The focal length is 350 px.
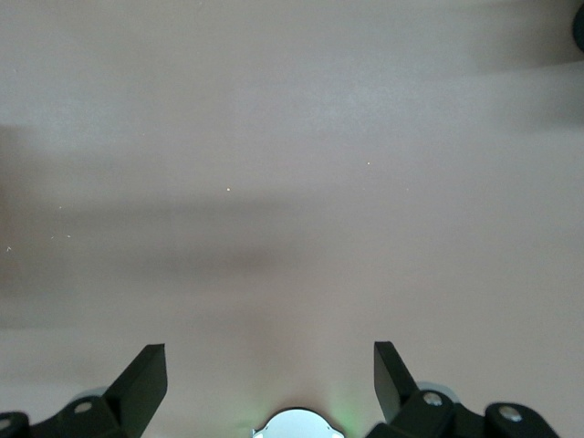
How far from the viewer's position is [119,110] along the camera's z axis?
0.601 metres

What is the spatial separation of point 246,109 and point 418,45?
11.63 inches

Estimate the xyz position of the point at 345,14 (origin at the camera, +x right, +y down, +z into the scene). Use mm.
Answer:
(81, -327, 555)

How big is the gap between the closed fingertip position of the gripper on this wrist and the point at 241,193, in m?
0.481

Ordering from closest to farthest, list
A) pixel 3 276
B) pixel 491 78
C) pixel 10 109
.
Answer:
1. pixel 491 78
2. pixel 10 109
3. pixel 3 276

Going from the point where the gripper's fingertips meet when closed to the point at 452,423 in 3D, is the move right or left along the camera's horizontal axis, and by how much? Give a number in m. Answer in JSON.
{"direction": "right", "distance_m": 0.054}

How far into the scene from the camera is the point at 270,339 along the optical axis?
0.687 m

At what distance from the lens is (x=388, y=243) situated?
2.081 ft

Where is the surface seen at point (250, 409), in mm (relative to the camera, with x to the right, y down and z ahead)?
(-91, 390, 725)

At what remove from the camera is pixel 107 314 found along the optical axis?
69.0cm

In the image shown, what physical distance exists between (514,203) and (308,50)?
436 millimetres

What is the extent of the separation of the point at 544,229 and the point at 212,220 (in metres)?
0.590

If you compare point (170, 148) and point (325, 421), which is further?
point (325, 421)

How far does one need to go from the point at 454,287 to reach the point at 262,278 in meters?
0.356

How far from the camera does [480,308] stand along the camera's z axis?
0.655m

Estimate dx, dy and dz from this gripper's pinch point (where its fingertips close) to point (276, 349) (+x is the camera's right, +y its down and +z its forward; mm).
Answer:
(-23, 192, 527)

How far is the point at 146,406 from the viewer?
5.12 inches

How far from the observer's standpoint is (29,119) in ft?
2.002

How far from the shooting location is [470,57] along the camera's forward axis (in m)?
0.562

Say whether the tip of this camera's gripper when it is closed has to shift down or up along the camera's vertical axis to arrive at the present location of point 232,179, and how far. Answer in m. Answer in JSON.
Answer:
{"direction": "up", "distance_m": 0.132}

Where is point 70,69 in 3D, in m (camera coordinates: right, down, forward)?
(-0.377, -0.254, 0.589)

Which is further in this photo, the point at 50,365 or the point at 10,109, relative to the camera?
the point at 50,365

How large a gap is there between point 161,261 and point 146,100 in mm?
287

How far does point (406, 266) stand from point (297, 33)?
441 millimetres

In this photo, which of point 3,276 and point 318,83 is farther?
point 3,276

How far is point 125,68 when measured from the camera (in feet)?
1.922

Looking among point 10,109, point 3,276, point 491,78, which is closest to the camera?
point 491,78
